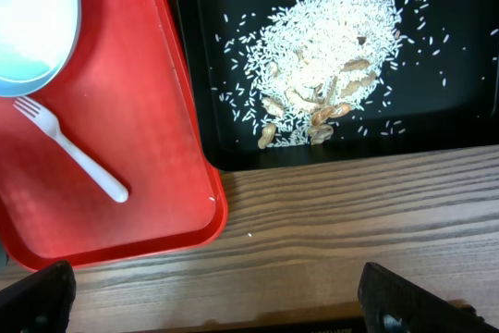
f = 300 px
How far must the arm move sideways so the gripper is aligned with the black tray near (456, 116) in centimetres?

21.2 right

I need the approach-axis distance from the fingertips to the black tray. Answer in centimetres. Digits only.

18.9

